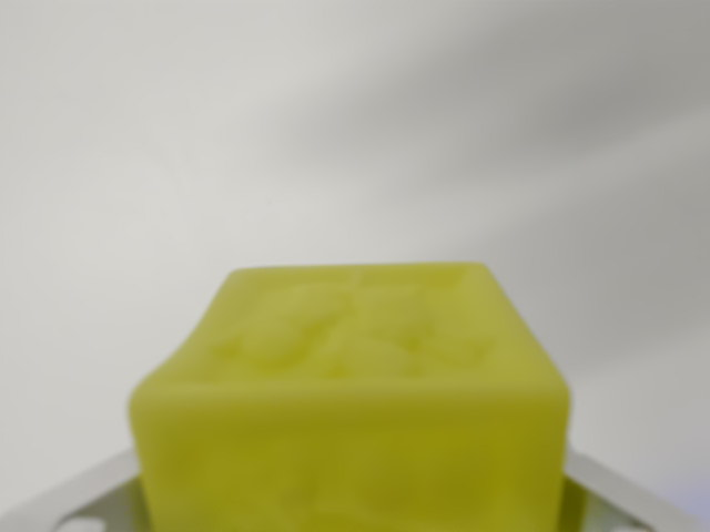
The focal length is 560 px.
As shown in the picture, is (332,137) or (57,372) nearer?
(332,137)

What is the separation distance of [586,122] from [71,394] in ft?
1.294

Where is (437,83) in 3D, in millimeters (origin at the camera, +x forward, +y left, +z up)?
(342, -45, 112)

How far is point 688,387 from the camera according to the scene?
39.5cm

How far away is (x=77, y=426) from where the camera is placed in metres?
0.413

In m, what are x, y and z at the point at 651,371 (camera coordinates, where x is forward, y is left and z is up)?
(0.393, -0.200, -0.072)

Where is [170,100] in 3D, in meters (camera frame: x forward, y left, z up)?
(0.348, 0.119, 0.103)

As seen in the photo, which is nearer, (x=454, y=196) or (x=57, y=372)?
(x=454, y=196)

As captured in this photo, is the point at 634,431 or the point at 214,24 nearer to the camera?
the point at 214,24

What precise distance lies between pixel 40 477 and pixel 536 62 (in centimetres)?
45.4

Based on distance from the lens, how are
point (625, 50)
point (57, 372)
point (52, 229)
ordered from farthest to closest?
point (57, 372), point (52, 229), point (625, 50)

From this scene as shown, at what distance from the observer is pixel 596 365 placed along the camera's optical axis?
15.45 inches

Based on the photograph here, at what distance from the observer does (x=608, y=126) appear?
34.8 centimetres

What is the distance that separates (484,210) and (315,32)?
151 mm

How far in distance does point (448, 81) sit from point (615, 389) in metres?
0.241

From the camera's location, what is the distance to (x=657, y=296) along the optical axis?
37.7 centimetres

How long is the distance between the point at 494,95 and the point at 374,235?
114mm

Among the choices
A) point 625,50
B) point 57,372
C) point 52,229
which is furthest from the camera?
point 57,372

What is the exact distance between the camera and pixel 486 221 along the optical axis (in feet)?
1.200

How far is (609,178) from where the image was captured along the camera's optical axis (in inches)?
14.04

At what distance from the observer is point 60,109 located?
1.150 feet

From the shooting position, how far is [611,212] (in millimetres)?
363

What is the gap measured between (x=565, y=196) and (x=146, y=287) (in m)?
0.283
